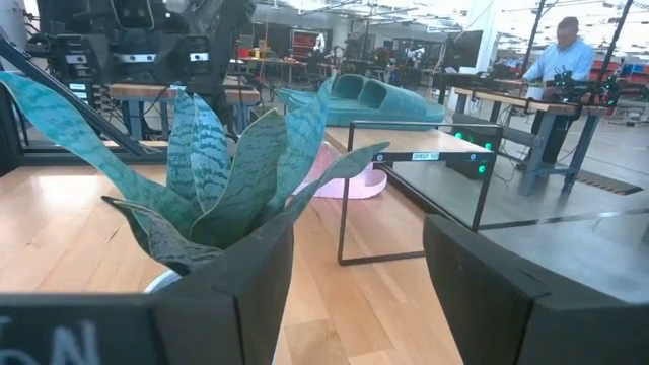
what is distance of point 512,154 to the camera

3543 millimeters.

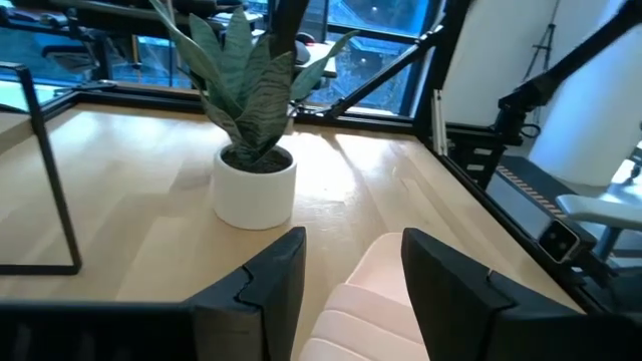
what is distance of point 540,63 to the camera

3236 millimeters.

